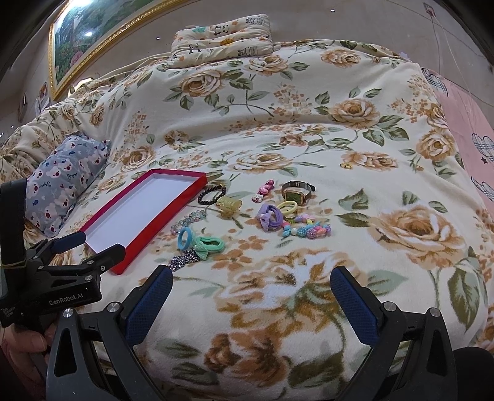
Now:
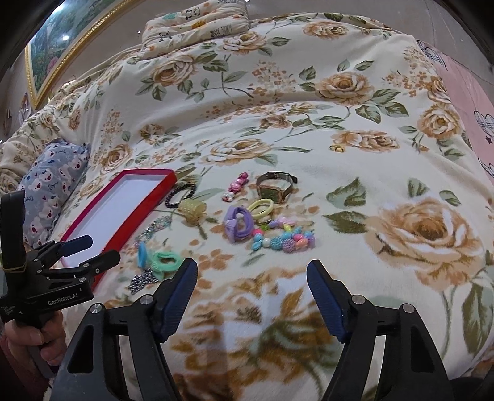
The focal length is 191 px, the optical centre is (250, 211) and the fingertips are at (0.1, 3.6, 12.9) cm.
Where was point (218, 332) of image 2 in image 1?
[261, 293]
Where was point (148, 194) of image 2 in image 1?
[182, 192]
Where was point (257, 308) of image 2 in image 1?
[292, 274]
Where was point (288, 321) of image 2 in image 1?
[316, 283]
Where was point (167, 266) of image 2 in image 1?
[211, 246]
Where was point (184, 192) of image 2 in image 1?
[215, 193]
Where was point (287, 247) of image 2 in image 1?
[310, 234]
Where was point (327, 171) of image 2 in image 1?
[338, 183]
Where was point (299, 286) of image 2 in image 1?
[321, 260]
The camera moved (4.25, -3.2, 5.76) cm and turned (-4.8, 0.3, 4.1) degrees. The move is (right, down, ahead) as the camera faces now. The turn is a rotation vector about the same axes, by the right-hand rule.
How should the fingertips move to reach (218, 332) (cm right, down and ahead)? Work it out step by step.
In image 1: (261, 293)
Lens distortion: too large to triangulate
Depth by eye: about 13.3 cm
Right of the camera: about -2.6 cm
Down from the camera: about 10.0 cm
From the fingertips = (right, down, depth) - fingertips = (-2.6, 10.0, 13.3) - (0.1, 3.6, 12.9) = (-2.7, 6.4, 0.4) cm
If I closed now, would that point be between the fingertips? no
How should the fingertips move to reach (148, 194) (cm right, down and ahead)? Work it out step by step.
In image 1: (182, 192)
Lens distortion: too large to triangulate
Depth by eye: about 30.6 cm
Right of the camera: about -18.2 cm
Down from the camera: about -3.0 cm
From the fingertips = (right, down, depth) - fingertips = (-18.2, -3.0, 30.6) - (0.1, 3.6, 12.9) = (-18.3, -6.6, 17.7) cm
If I closed now, would that point be between the fingertips? no
